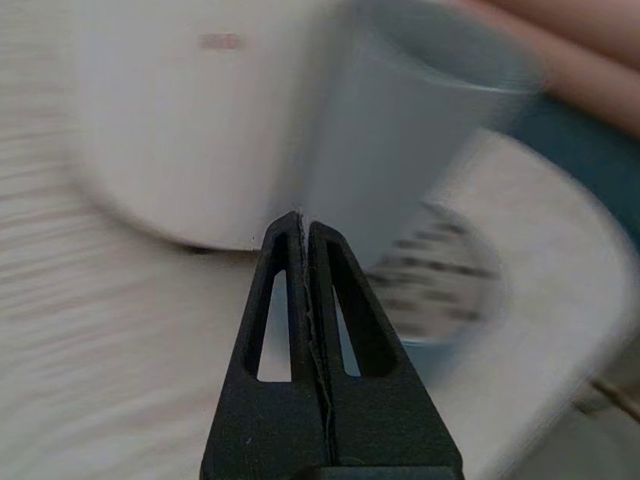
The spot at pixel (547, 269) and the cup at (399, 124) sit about 27 centimetres from each other.
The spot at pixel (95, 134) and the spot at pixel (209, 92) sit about 9 centimetres from each other.
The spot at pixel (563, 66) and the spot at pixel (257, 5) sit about 100 centimetres from each other.
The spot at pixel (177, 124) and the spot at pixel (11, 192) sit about 14 centimetres from each other.
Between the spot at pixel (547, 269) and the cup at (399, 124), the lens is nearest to the cup at (399, 124).
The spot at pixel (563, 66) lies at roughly 103 centimetres from the camera.
